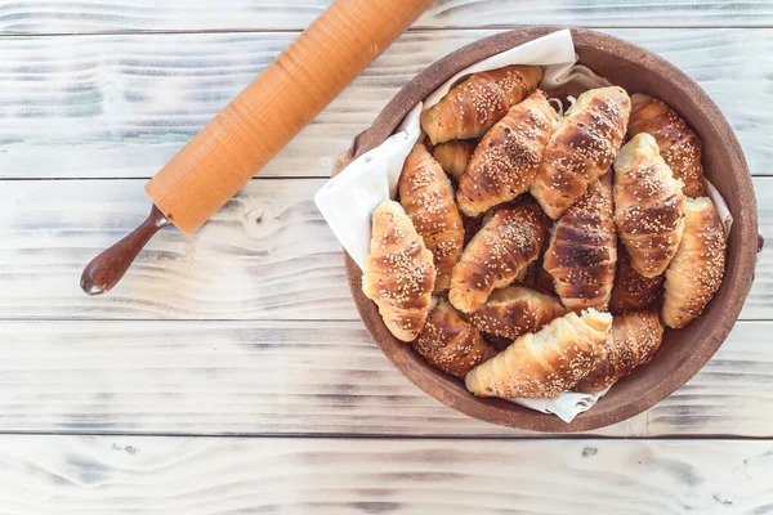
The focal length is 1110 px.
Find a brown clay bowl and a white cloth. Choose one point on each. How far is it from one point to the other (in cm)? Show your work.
Brown clay bowl: pixel (674, 344), depth: about 101.5 cm
White cloth: pixel (392, 153), depth: about 95.7 cm
Gap in the image plane: about 30.9 cm
Depth gap = 101.5 - 95.7 = 5.8 cm
Straight-line distance = sqrt(gap in the image plane^2 + depth gap^2) = sqrt(30.9^2 + 5.8^2) = 31.4 cm
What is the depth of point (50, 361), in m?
1.173
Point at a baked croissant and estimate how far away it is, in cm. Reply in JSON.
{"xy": [545, 358], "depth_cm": 95.2}
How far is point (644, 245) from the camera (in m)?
0.955
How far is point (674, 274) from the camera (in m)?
0.986
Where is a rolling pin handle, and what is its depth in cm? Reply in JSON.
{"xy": [120, 256], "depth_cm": 109.1}
